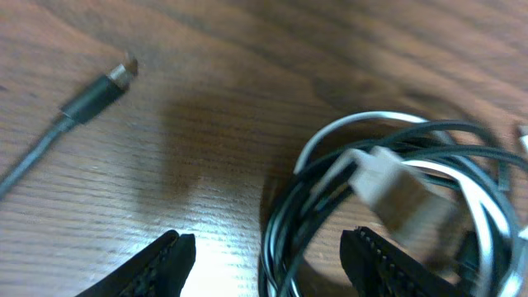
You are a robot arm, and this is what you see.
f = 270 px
The forward offset of the black plug at (115, 78) from the gripper's fingertips along the gripper's axis is 3.7 cm.
Measured left/right from the fingertips, the black plug at (115, 78) sits 5.9 cm left.
For the jaws to point directly at the black plug at (115, 78), the camera frame direction is up.
